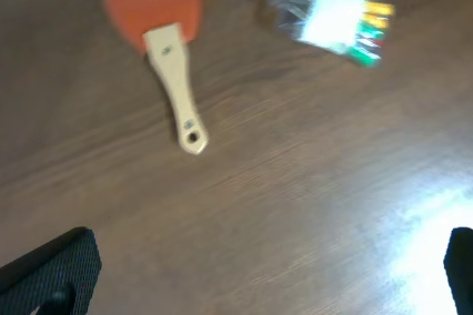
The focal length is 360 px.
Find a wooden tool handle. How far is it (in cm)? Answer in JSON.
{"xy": [167, 50], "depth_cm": 35.5}
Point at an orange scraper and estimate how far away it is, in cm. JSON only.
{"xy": [154, 9], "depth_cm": 37.0}
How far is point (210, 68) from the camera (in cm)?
37.3
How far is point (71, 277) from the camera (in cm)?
8.4
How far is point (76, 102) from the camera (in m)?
0.360
